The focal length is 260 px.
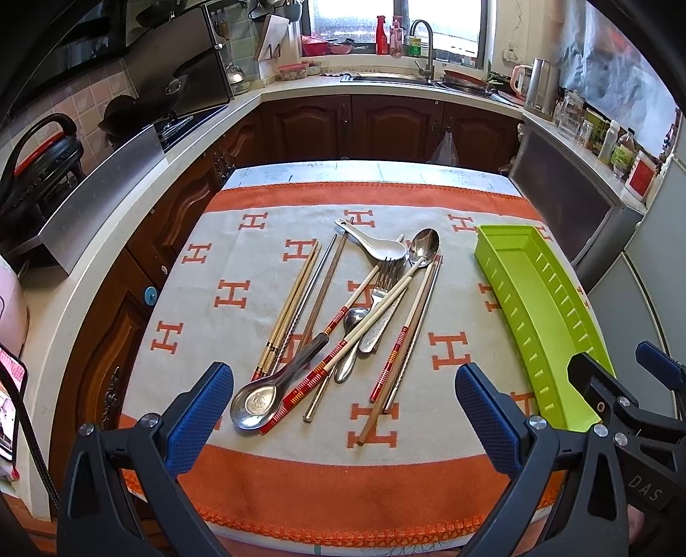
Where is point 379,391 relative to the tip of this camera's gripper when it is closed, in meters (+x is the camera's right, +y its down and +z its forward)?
(0.037, 0.065, 0.114)

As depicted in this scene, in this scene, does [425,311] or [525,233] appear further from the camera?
[525,233]

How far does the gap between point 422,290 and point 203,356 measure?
275mm

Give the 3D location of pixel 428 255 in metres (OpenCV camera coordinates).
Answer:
(0.116, -0.047, 0.338)

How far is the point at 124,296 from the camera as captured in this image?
1.128 ft

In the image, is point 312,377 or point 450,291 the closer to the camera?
point 312,377

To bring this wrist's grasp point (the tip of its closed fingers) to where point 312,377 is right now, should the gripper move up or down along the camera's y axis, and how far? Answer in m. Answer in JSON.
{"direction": "down", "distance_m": 0.052}

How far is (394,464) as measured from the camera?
201 mm

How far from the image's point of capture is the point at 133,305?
370 mm

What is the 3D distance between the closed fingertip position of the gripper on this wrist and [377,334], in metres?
0.153

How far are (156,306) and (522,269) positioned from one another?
54.9 cm

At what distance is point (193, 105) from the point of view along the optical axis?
0.699m

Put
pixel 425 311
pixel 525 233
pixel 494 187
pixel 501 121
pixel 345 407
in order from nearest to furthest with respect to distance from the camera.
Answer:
pixel 345 407
pixel 425 311
pixel 525 233
pixel 494 187
pixel 501 121

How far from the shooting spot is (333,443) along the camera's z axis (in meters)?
0.217

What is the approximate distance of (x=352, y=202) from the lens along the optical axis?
17.10 inches

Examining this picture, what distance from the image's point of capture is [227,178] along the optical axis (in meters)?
0.678

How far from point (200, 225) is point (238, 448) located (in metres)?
0.378

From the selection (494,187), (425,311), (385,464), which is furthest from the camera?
(494,187)

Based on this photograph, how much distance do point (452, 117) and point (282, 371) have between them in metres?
1.085

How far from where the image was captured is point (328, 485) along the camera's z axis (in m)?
0.191

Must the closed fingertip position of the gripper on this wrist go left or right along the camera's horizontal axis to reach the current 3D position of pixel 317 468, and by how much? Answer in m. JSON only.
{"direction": "left", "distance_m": 0.022}

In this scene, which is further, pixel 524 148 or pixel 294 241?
pixel 524 148

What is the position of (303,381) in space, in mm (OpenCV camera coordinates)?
(-38, 90, 248)

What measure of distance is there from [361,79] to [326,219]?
40.05 inches

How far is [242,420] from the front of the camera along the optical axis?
21.2 cm

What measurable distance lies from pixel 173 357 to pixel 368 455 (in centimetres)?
25.0

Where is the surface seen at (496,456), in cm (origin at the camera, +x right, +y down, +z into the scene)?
(5.2, 5.6, 6.5)
